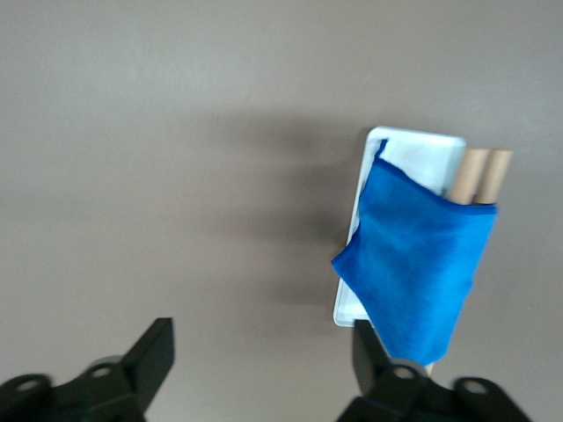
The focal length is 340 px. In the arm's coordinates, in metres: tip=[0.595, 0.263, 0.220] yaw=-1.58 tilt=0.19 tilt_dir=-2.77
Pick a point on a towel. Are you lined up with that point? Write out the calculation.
Towel: pixel (409, 259)
Where the gripper would land: (260, 218)
Error right in the image ≈ 0.126 m
Error up in the image ≈ -0.011 m
Image right, in the arm's axes = (cos(yaw), sin(yaw)) = (cos(-1.58), sin(-1.58)) = (-0.009, -1.000)
Image up, in the arm's axes = (-sin(yaw), cos(yaw)) = (1.000, -0.009)
Move = error right × image right + error up × image up = 0.126 × (-0.009, -1.000) + (-0.011) × (1.000, -0.009) = (-0.012, -0.126) m
New position = tip + move = (0.595, 0.263) + (-0.012, -0.126) = (0.583, 0.137) m
Length of the move = √((-0.012)² + (-0.126)²) = 0.127 m
Lined up (within 0.02 m)? 0.127 ≥ 0.02, so no
